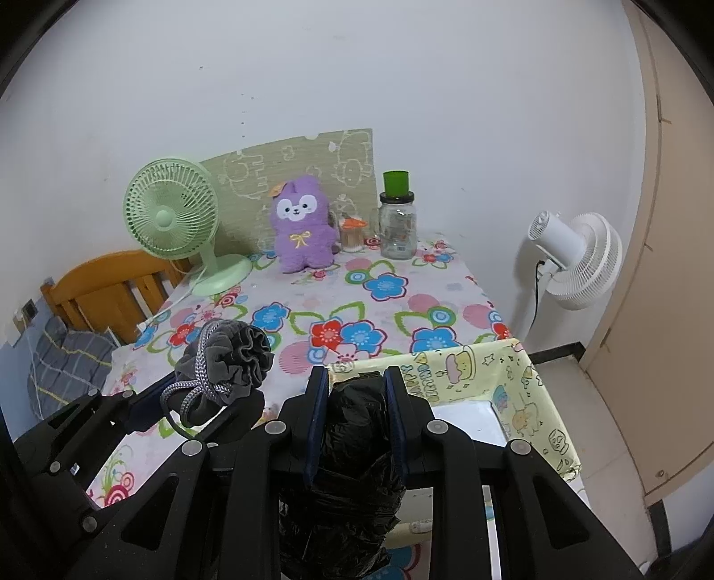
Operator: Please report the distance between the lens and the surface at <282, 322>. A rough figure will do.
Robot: 46 centimetres
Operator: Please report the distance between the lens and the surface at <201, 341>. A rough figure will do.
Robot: 12 centimetres
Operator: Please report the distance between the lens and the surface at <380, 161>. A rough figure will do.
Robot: 60 centimetres
